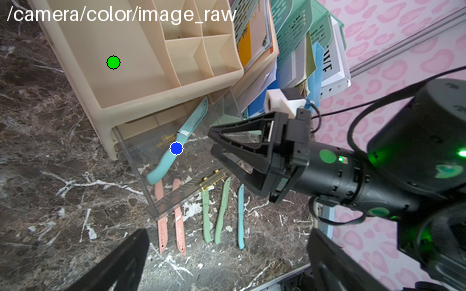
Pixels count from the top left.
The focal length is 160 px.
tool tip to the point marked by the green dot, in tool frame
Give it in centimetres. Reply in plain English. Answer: Looks like 12.8 cm to the left, 8.3 cm up and 14.0 cm forward.
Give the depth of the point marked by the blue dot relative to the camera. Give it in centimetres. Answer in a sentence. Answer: I'd estimate 25.7 cm.
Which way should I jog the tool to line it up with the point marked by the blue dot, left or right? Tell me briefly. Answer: Looks like left.
